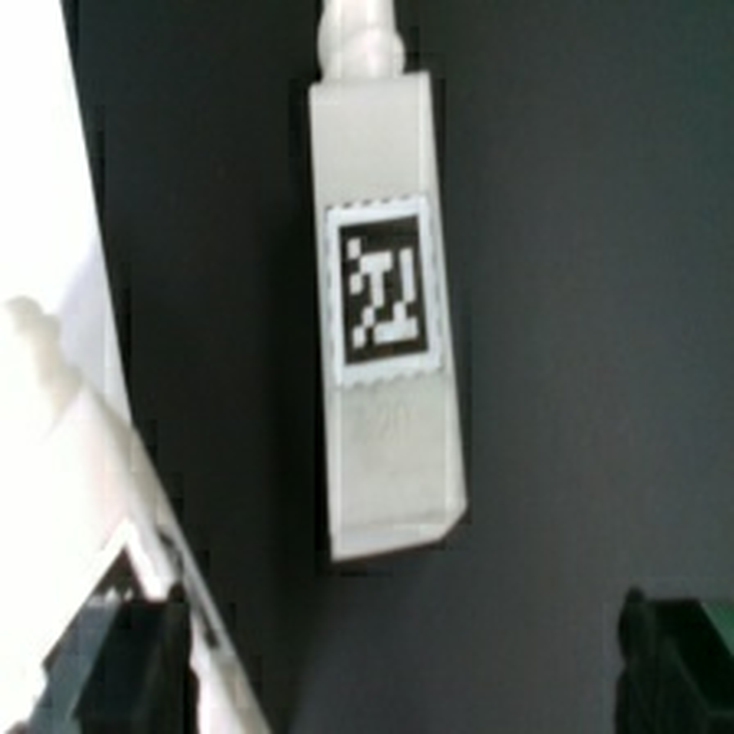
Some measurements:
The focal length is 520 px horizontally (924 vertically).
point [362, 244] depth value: 12.2cm.
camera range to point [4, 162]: 15.1cm.
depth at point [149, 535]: 10.8cm.
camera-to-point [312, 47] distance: 16.5cm.
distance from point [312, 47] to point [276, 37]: 1.1cm.
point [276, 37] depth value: 16.5cm.
